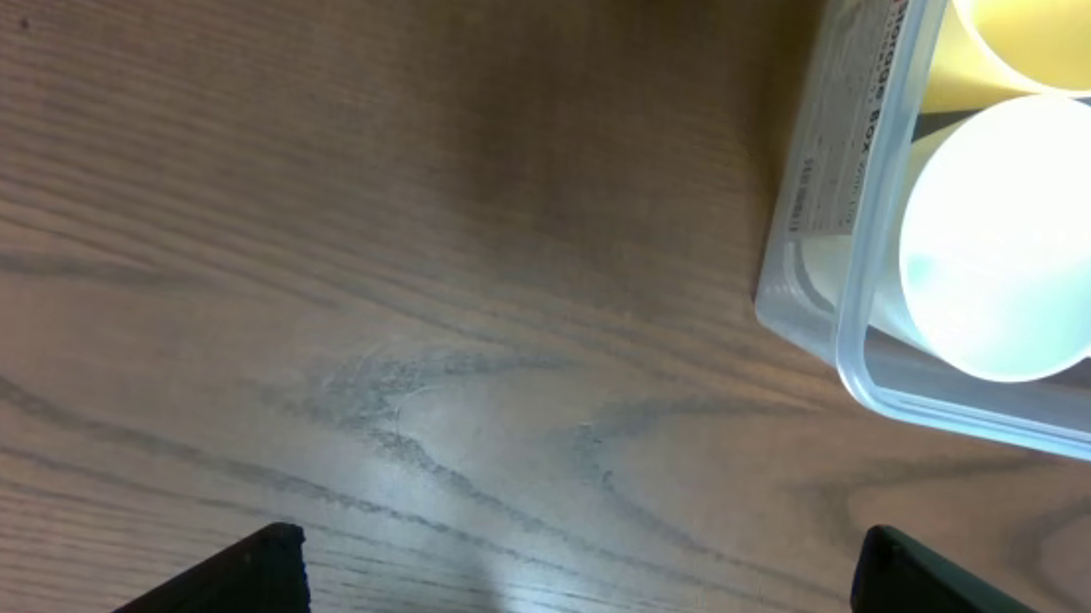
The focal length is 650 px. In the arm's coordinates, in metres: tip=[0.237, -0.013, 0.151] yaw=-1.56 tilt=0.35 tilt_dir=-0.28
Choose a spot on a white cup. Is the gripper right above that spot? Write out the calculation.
White cup: pixel (1022, 242)
Where the gripper would land: (528, 373)
Error right in the picture ≈ 0.140 m
Error up in the picture ≈ 0.051 m
Picture right, in the arm's axes = (cos(yaw), sin(yaw)) = (cos(-1.56), sin(-1.56)) = (0.011, -1.000)
Picture up, in the arm's axes = (-sin(yaw), cos(yaw)) = (1.000, 0.011)
Move = error right × picture right + error up × picture up = 0.140 × (0.011, -1.000) + 0.051 × (1.000, 0.011) = (0.053, -0.139) m
New position = tip + move = (0.237, -0.013) + (0.053, -0.139) = (0.290, -0.152) m
Distance to move = √(0.053² + (-0.139)²) = 0.149 m
Lined up (within 0.02 m)? 0.149 ≥ 0.02, so no
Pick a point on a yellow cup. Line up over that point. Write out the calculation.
Yellow cup: pixel (1070, 36)
Where the gripper would land: (528, 373)
Error right in the picture ≈ 0.162 m
Error up in the picture ≈ 0.114 m
Picture right, in the arm's axes = (cos(yaw), sin(yaw)) = (cos(-1.56), sin(-1.56)) = (0.011, -1.000)
Picture up, in the arm's axes = (-sin(yaw), cos(yaw)) = (1.000, 0.011)
Move = error right × picture right + error up × picture up = 0.162 × (0.011, -1.000) + 0.114 × (1.000, 0.011) = (0.116, -0.161) m
New position = tip + move = (0.237, -0.013) + (0.116, -0.161) = (0.353, -0.174) m
Distance to move = √(0.116² + (-0.161)²) = 0.198 m
Already lined up (within 0.02 m)? 0.198 ≥ 0.02, so no
